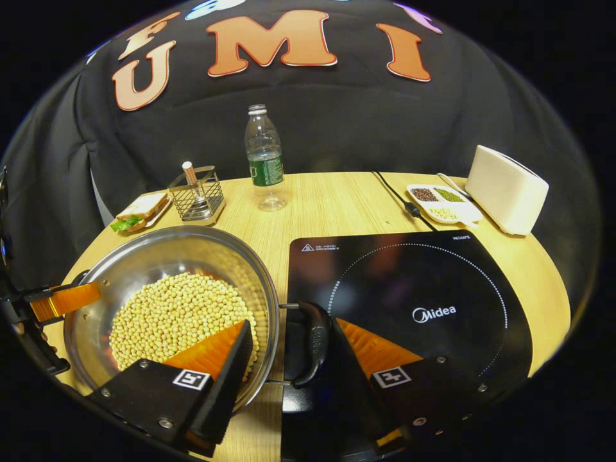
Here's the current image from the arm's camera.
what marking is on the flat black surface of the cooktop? it has a dotted circle with the midea logo inside it.
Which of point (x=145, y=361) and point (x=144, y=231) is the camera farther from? point (x=144, y=231)
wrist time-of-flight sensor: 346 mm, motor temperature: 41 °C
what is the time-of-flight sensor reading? the time-of-flight sensor reads 346 mm.
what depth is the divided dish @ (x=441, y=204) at roughly 39.1 centimeters
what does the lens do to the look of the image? strong fisheye distortion with dark corners
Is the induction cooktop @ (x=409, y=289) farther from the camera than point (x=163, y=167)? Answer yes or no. no
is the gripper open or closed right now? the gripper is open, with a gap between its orange-tipped fingers.
